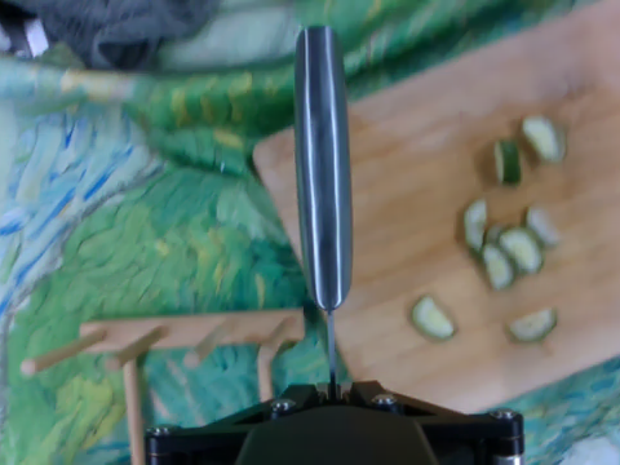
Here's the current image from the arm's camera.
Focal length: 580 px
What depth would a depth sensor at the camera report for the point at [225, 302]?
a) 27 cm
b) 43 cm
b)
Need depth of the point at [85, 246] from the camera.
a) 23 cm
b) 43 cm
b)
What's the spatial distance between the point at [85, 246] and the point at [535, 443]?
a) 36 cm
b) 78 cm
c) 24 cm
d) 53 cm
a)
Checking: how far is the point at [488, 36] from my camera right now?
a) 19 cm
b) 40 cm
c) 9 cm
b)
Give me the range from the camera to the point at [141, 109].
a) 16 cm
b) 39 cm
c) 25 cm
b)
